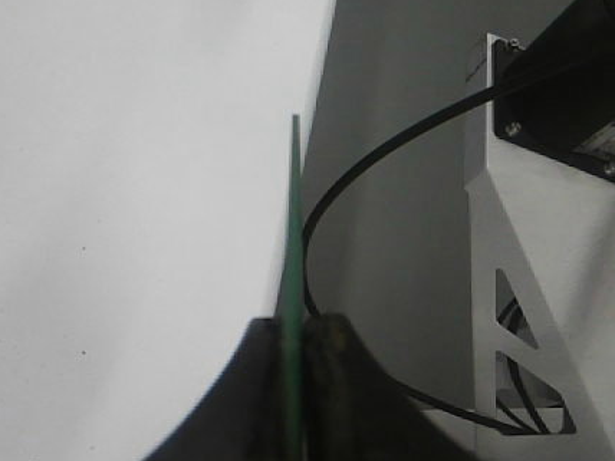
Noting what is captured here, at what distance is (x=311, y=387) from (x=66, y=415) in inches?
6.78

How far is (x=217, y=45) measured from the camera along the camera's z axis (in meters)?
0.36

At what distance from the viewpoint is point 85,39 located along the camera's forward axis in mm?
326

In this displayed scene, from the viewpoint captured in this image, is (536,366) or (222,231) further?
(536,366)

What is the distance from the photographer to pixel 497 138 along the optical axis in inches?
16.29

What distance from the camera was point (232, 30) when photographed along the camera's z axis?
368 millimetres

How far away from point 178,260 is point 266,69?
12.5 cm

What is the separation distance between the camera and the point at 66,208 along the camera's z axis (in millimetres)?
283

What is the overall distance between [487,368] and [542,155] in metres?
0.15

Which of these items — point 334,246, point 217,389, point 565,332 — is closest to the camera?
point 217,389

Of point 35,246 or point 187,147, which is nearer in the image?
point 35,246

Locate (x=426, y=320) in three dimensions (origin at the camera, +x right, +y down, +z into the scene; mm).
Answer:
(210, 160, 1261)

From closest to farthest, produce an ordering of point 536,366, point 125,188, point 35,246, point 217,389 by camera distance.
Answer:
point 217,389
point 35,246
point 125,188
point 536,366

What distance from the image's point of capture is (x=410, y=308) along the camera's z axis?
125.7 cm

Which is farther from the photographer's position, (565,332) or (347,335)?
(565,332)

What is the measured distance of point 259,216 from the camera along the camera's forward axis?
321 mm

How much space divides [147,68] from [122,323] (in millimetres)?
129

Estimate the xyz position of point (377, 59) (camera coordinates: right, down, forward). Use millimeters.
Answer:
(150, -367, 1504)

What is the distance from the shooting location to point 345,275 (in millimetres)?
1236

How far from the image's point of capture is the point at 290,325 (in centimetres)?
12.0

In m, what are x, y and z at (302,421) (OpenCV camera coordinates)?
(-0.001, 0.028, 0.106)

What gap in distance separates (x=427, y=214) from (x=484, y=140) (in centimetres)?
97.7
